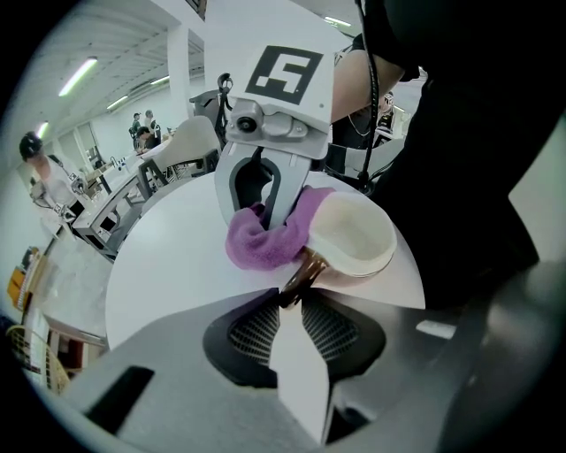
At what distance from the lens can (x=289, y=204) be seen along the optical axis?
0.132 metres

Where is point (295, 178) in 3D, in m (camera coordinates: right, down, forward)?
(0.008, -0.045, 0.125)

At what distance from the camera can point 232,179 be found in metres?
0.130

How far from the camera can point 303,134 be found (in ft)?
0.350

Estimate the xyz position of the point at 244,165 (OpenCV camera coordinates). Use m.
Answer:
(-0.045, -0.062, 0.128)

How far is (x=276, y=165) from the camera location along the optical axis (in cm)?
12.2

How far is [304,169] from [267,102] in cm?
7.0

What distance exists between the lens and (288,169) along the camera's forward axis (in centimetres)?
12.3

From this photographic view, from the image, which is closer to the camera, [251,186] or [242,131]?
[242,131]

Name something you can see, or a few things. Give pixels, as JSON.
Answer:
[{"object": "cloth", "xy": [263, 241]}]

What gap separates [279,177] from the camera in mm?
124

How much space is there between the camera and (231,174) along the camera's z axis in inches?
5.09

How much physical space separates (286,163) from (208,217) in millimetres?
173

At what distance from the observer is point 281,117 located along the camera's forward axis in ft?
0.332
